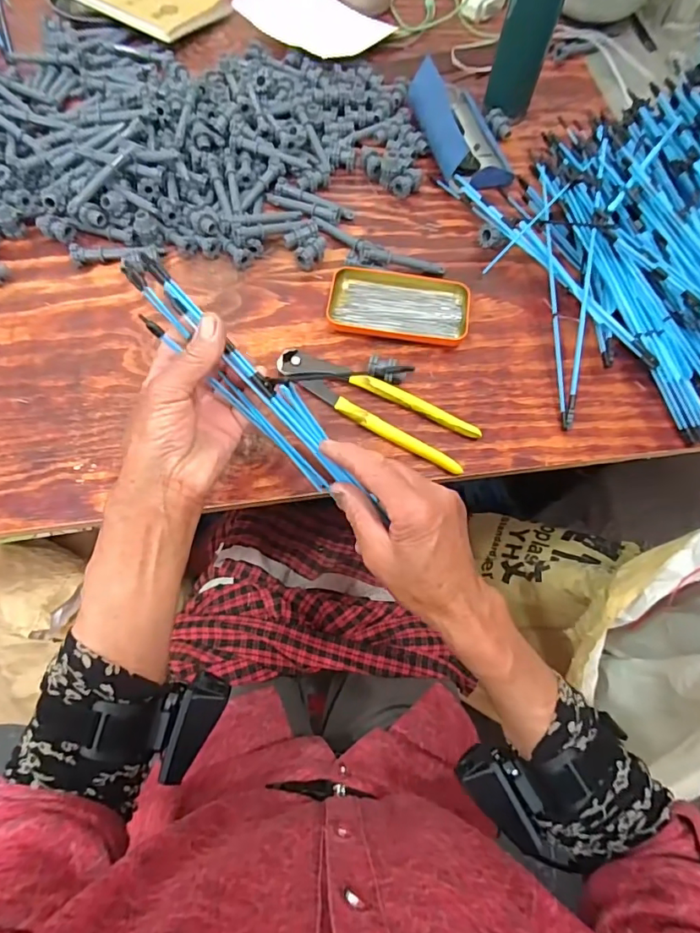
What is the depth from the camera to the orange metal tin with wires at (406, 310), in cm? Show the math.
Opposite edges: (328, 295), (468, 317)
Real size across the line of sight ≈ 14.9 cm
Size in the image = sqrt((468 - 328)^2 + (317 - 295)^2) = 142 px
Focal length ≈ 490 px
Distance from the camera = focal length * real size / size in the image = 490 * 14.9 / 142 = 51.4 cm
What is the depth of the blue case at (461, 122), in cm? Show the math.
Opposite edges: (427, 56), (497, 188)
Real size across the line of sight ≈ 18.2 cm
Size in the image = sqrt((497 - 427)^2 + (188 - 56)^2) = 149 px
Distance from the camera = focal length * real size / size in the image = 490 * 18.2 / 149 = 59.9 cm
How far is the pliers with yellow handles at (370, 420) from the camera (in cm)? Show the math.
Opposite edges: (280, 355), (464, 470)
Real size across the line of sight ≈ 20.9 cm
Size in the image = sqrt((464 - 280)^2 + (470 - 355)^2) = 217 px
Distance from the camera = focal length * real size / size in the image = 490 * 20.9 / 217 = 47.2 cm
